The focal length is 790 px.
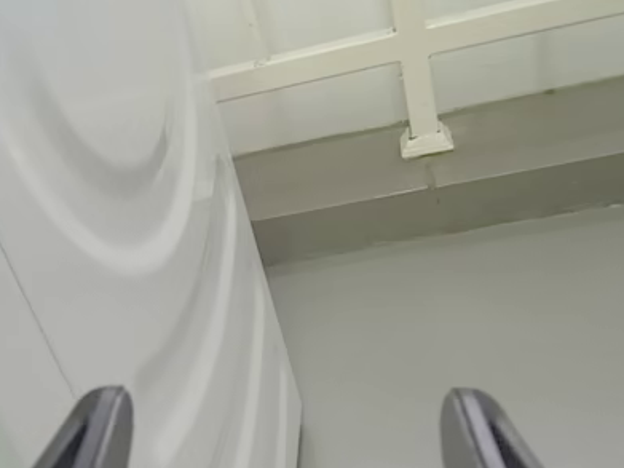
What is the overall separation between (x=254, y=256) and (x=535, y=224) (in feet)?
1.559

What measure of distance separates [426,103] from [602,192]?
25.5 cm

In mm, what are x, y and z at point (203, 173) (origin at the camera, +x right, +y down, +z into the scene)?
(-81, -46, 590)

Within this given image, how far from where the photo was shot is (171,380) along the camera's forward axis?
1.445 feet

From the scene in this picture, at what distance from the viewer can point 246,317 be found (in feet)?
2.134

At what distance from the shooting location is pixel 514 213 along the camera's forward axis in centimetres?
105.4

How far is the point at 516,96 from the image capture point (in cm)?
123.0

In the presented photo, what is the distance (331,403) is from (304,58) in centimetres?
48.0

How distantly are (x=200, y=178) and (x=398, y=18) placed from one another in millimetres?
556

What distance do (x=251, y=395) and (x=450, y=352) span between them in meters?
0.314

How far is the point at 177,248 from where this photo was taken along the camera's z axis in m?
0.493

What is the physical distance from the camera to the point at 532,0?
104.9cm

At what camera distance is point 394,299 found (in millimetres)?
972

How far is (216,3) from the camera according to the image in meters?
1.097

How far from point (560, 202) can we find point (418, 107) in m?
0.225

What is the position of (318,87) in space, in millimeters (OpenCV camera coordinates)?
(10, -215, 1169)

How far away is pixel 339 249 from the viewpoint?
3.602 feet

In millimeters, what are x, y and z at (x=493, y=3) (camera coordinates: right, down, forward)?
(250, -315, 1113)
